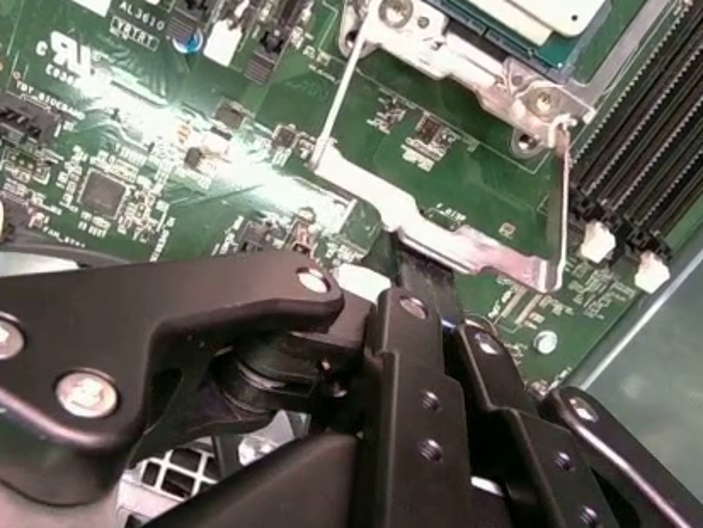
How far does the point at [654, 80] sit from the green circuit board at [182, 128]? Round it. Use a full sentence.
The real-world distance between the green circuit board at [182, 128] and the point at [654, 80] is approximately 5 inches.
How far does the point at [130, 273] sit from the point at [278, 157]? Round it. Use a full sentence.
The real-world distance between the point at [278, 157] and the point at [130, 273] is approximately 4 inches.
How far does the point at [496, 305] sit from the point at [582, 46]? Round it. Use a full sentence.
The real-world distance between the point at [582, 46] and the point at [496, 305] is approximately 3 inches.
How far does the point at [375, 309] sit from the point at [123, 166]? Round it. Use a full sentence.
The real-world distance between the point at [123, 166] and the point at [375, 309] is approximately 4 inches.
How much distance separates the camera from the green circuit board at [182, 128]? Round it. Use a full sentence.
The green circuit board at [182, 128] lies at roughly 8 inches from the camera.
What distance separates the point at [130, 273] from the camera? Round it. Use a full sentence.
The estimated depth of the point at [130, 273] from the camera is 4 inches.
